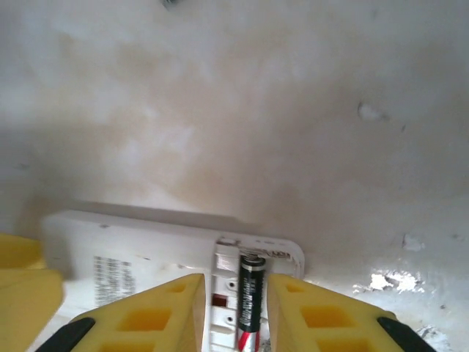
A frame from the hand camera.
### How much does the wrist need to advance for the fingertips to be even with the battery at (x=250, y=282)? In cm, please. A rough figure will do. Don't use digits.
two centimetres

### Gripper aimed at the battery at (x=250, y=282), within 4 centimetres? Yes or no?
yes

